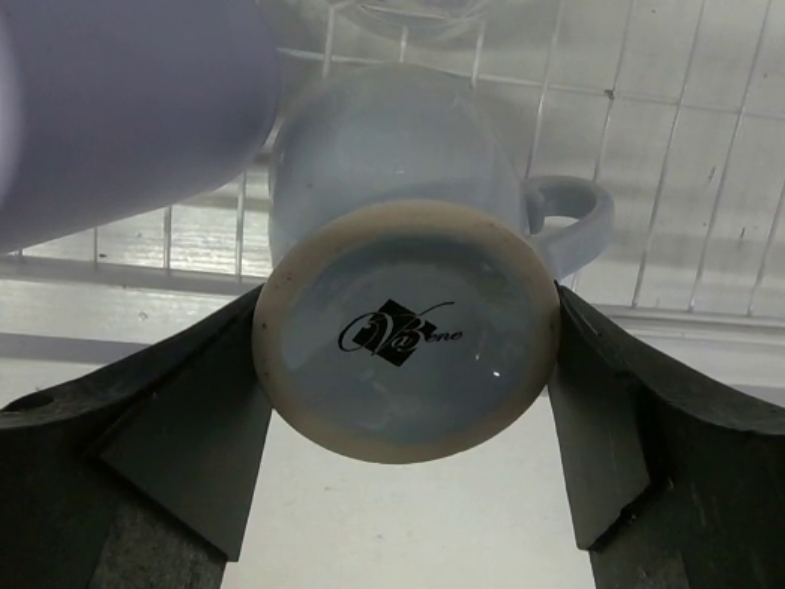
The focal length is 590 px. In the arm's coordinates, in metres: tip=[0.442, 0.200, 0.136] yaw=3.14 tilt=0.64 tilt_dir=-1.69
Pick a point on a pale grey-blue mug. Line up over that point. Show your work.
Pale grey-blue mug: pixel (409, 320)
Going straight down, the gripper lands at: (412, 298)
Offset right in the picture ~ -0.002 m
Offset up in the picture ~ 0.007 m (measured parallel to the ground, though from here the point appears below the landing spot)
Picture right, in the arm's axes = (cos(yaw), sin(yaw)) = (cos(3.14), sin(3.14)) = (-1.000, 0.002)
Picture up, in the arm's axes = (-sin(yaw), cos(yaw)) = (-0.002, -1.000)
Move = offset right * picture right + offset up * picture up = -0.002 * (-1.000, 0.002) + 0.007 * (-0.002, -1.000) = (0.002, -0.007) m
Goal = tip + move = (0.442, 0.200) + (0.002, -0.007) = (0.444, 0.193) m
Distance to move = sqrt(0.002**2 + (-0.007)**2) = 0.007 m
Lined up to begin with (within 0.02 m)? 0.007 < 0.02, so yes
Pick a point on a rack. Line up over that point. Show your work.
Rack: pixel (737, 110)
Going straight down, the gripper lands at: (412, 298)
Offset right in the picture ~ 0.152 m
Offset up in the picture ~ 0.039 m
Picture right, in the arm's axes = (cos(yaw), sin(yaw)) = (cos(3.14), sin(3.14)) = (-1.000, 0.002)
Picture up, in the arm's axes = (-sin(yaw), cos(yaw)) = (-0.002, -1.000)
Move = offset right * picture right + offset up * picture up = 0.152 * (-1.000, 0.002) + 0.039 * (-0.002, -1.000) = (-0.152, -0.039) m
Goal = tip + move = (0.442, 0.200) + (-0.152, -0.039) = (0.290, 0.161) m
Distance to move = sqrt((-0.152)**2 + (-0.039)**2) = 0.157 m
Lined up to begin with (within 0.02 m)? 0.157 >= 0.02, so no
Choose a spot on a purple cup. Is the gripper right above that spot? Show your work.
Purple cup: pixel (78, 93)
Going straight down, the gripper lands at: (412, 298)
Offset right in the picture ~ -0.053 m
Offset up in the picture ~ 0.052 m
Picture right, in the arm's axes = (cos(yaw), sin(yaw)) = (cos(3.14), sin(3.14)) = (-1.000, 0.002)
Picture up, in the arm's axes = (-sin(yaw), cos(yaw)) = (-0.002, -1.000)
Move = offset right * picture right + offset up * picture up = -0.053 * (-1.000, 0.002) + 0.052 * (-0.002, -1.000) = (0.053, -0.052) m
Goal = tip + move = (0.442, 0.200) + (0.053, -0.052) = (0.495, 0.148) m
Distance to move = sqrt(0.053**2 + (-0.052)**2) = 0.074 m
Lined up (within 0.02 m)? 0.074 >= 0.02, so no
